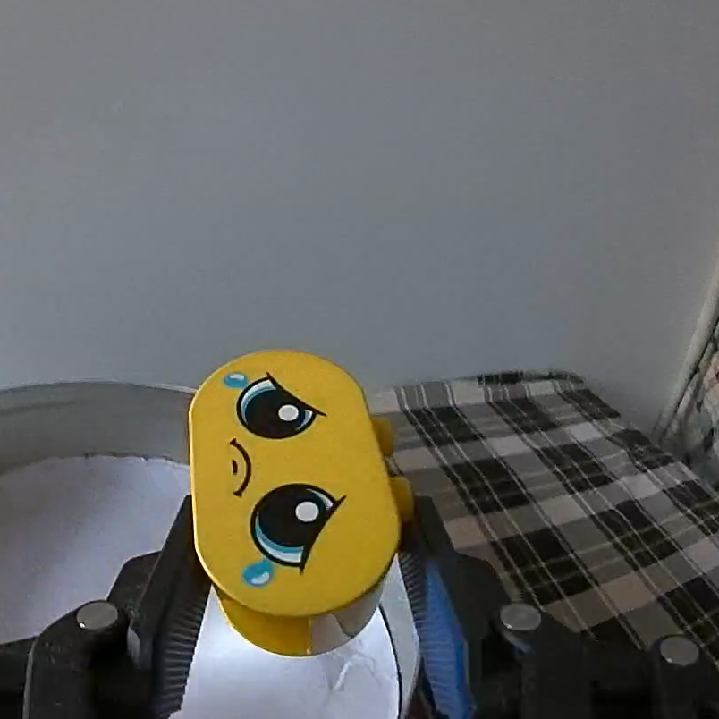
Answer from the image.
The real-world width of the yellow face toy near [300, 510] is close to 43 millimetres.
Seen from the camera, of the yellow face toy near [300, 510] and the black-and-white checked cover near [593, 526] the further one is the black-and-white checked cover.
